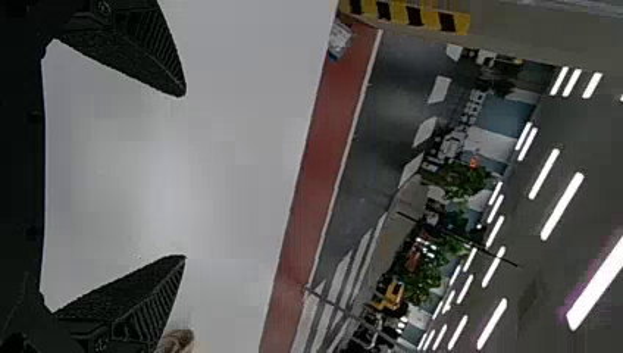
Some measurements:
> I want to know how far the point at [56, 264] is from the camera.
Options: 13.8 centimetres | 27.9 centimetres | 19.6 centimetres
27.9 centimetres
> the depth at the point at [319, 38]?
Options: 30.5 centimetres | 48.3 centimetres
48.3 centimetres
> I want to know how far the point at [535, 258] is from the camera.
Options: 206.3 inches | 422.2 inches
206.3 inches
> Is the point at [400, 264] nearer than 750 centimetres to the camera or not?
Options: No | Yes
No
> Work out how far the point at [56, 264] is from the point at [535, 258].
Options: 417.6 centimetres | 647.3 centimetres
647.3 centimetres
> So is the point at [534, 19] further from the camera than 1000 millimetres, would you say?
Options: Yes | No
Yes
